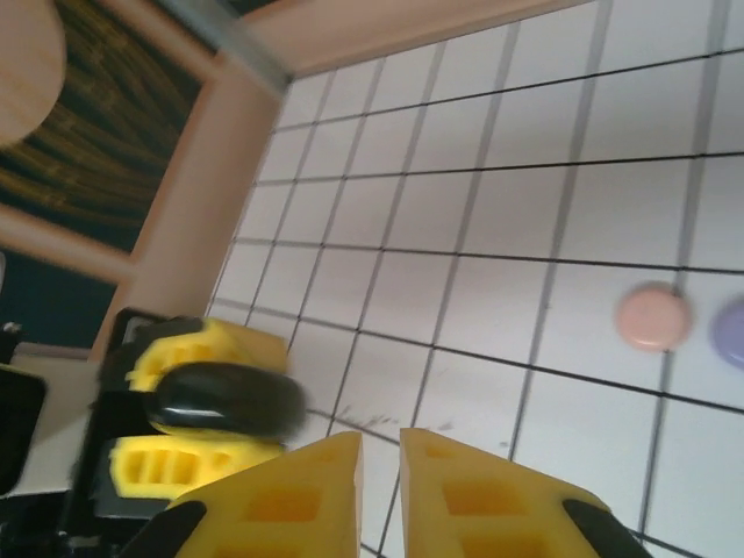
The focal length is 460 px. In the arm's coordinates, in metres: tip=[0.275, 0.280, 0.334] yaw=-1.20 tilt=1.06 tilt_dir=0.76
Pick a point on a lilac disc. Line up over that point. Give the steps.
Lilac disc: at (727, 331)
Spot straight below the gripper: (634, 494)
Offset right in the image ~ 0.085 m
Offset up in the image ~ 0.099 m
Image right, in the arm's axes = (cos(yaw), sin(yaw)) = (cos(-1.20), sin(-1.20)) = (0.362, -0.932)
Image up, in the arm's axes = (-sin(yaw), cos(yaw)) = (0.932, 0.362)
Move = offset right * image right + offset up * image up = 0.085 * (0.362, -0.932) + 0.099 * (0.932, 0.362) = (0.123, -0.043) m
Target = tip + move = (0.275, 0.280) + (0.123, -0.043) = (0.398, 0.237) m
Distance to move = sqrt(0.123**2 + (-0.043)**2) = 0.130 m
Lined up before the move (within 0.02 m)? 0.130 >= 0.02, so no
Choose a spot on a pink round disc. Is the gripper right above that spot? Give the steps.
Pink round disc: at (652, 319)
Spot straight below the gripper: (634, 494)
Offset right in the image ~ 0.045 m
Offset up in the image ~ 0.118 m
Image right, in the arm's axes = (cos(yaw), sin(yaw)) = (cos(-1.20), sin(-1.20)) = (0.362, -0.932)
Image up, in the arm's axes = (-sin(yaw), cos(yaw)) = (0.932, 0.362)
Move = offset right * image right + offset up * image up = 0.045 * (0.362, -0.932) + 0.118 * (0.932, 0.362) = (0.126, 0.001) m
Target = tip + move = (0.275, 0.280) + (0.126, 0.001) = (0.401, 0.281) m
Distance to move = sqrt(0.126**2 + 0.001**2) = 0.126 m
Lined up (within 0.02 m)? 0.126 >= 0.02, so no
